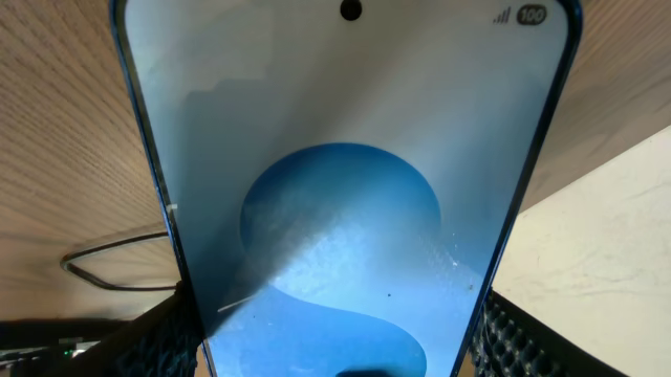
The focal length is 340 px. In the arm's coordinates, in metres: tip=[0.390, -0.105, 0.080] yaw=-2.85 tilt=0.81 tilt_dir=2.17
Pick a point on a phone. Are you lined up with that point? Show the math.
Phone: pixel (343, 116)
Where the gripper would land if lowered straight down: (334, 309)
Offset right in the picture ≈ 0.012 m
Offset up in the picture ≈ 0.044 m
Picture right, in the arm's axes = (cos(yaw), sin(yaw)) = (cos(-2.85), sin(-2.85)) = (-0.958, -0.287)
Picture up, in the arm's axes = (-sin(yaw), cos(yaw)) = (0.287, -0.958)
Move = offset right · picture right + offset up · picture up = 0.012 · (-0.958, -0.287) + 0.044 · (0.287, -0.958) = (0.001, -0.046) m
Goal = tip + move = (0.390, -0.105) + (0.001, -0.046) = (0.391, -0.151) m
Distance to move = √(0.001² + (-0.046)²) = 0.046 m
Lined up (within 0.02 m)? 0.046 ≥ 0.02, so no
